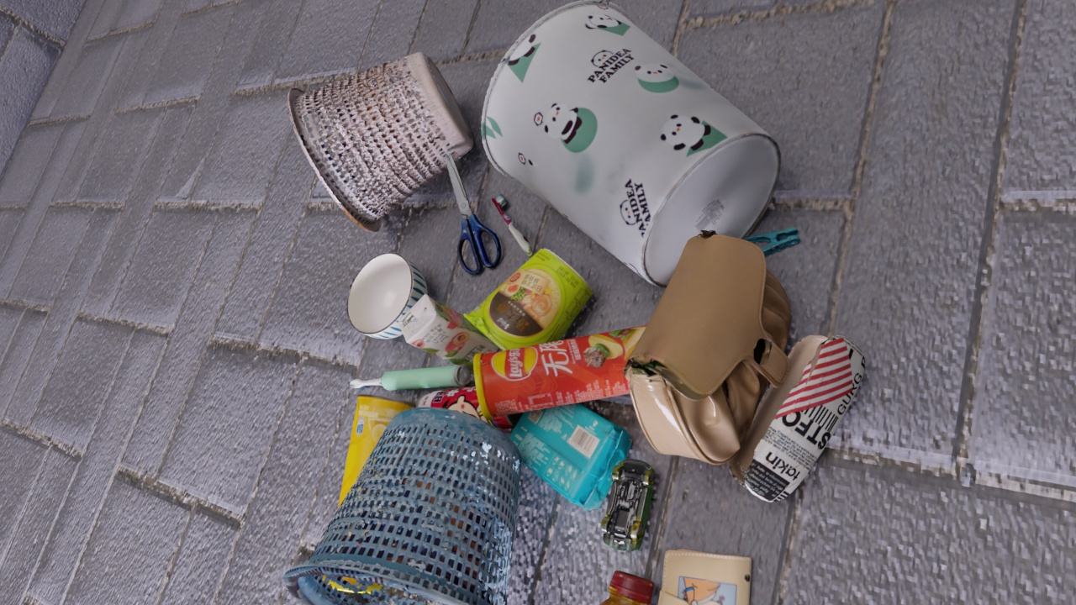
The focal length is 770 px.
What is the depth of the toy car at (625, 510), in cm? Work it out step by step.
Edges: (638, 460), (618, 550)
Actual size across the view ≈ 9.3 cm
Size in the image = sqrt((638 - 618)^2 + (550 - 460)^2) = 92 px
Distance = focal length * actual size / size in the image = 770 * 9.3 / 92 = 77.8 cm
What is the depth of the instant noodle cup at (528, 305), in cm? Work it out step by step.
Edges: (494, 343), (576, 271)
Actual size across the view ≈ 12.6 cm
Size in the image = sqrt((576 - 494)^2 + (343 - 271)^2) = 109 px
Distance = focal length * actual size / size in the image = 770 * 12.6 / 109 = 89.0 cm
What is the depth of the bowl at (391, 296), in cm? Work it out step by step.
Edges: (405, 259), (362, 333)
Actual size across the view ≈ 11.7 cm
Size in the image = sqrt((405 - 362)^2 + (333 - 259)^2) = 86 px
Distance = focal length * actual size / size in the image = 770 * 11.7 / 86 = 104.8 cm
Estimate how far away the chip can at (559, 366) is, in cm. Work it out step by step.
Edges: (473, 369), (639, 339)
Actual size across the view ≈ 17.5 cm
Size in the image = sqrt((639 - 473)^2 + (369 - 339)^2) = 169 px
Distance = focal length * actual size / size in the image = 770 * 17.5 / 169 = 79.7 cm
